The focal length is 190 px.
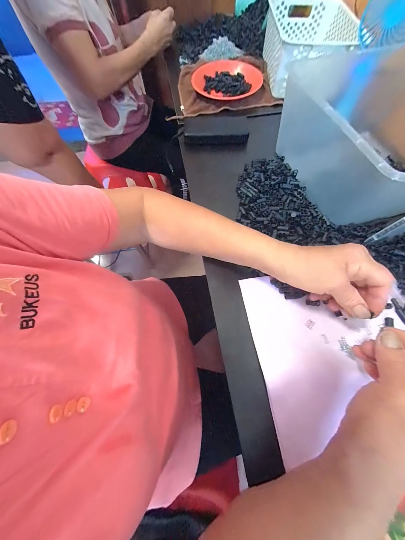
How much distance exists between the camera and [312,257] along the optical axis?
0.209 meters

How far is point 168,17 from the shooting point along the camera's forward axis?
1.881 feet

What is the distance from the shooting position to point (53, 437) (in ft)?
0.495

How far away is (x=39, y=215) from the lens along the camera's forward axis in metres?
0.166

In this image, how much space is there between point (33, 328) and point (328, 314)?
35.9 cm

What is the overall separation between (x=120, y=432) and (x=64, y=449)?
4.8 centimetres

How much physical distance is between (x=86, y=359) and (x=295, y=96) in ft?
1.748

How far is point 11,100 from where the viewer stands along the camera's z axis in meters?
0.344

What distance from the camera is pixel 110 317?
21.2 cm

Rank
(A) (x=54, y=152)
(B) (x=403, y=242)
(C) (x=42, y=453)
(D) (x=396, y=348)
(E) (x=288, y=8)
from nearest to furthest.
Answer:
(C) (x=42, y=453)
(D) (x=396, y=348)
(B) (x=403, y=242)
(A) (x=54, y=152)
(E) (x=288, y=8)

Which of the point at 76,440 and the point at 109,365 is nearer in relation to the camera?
the point at 76,440

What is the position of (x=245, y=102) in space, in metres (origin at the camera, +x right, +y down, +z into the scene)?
(0.118, -0.464, 0.496)

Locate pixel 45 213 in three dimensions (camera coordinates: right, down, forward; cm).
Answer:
(-14.7, -5.4, 17.0)

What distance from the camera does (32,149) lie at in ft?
1.361

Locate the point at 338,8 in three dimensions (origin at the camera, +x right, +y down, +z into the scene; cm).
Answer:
(40.2, -77.4, 52.3)

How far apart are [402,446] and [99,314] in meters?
0.273

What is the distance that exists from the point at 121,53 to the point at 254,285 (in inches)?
33.08

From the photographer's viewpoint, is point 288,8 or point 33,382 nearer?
point 33,382

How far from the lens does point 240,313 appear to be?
1.146 feet

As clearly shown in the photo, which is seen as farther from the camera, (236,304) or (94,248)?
(236,304)

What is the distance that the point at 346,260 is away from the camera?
0.195 meters

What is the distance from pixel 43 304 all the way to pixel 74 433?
0.373 ft

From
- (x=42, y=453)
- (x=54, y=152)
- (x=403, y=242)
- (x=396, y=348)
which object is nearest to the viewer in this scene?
(x=42, y=453)
